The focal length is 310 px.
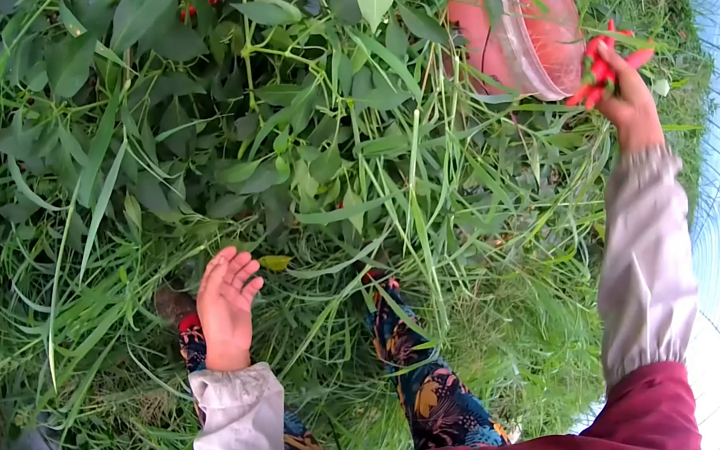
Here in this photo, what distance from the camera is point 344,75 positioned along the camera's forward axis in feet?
0.846

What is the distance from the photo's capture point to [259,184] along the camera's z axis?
13.76 inches

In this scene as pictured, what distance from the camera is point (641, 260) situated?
210 millimetres

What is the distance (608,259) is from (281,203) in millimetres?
452

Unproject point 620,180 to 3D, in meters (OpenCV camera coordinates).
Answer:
(0.289, -0.046, 0.246)

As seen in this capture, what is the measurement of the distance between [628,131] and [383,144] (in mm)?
318

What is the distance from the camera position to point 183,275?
72.1 centimetres

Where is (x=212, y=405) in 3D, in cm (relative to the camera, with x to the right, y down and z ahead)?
(-18.7, 22.1, 29.3)

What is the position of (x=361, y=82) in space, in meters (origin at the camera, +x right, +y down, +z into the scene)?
(-0.001, -0.147, 0.292)

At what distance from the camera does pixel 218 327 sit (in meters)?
0.339

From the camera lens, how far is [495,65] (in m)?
0.457

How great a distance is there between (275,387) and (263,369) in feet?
0.092

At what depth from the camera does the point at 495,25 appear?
0.378 metres

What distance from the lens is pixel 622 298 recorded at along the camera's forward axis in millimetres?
208

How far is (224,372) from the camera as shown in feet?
1.034
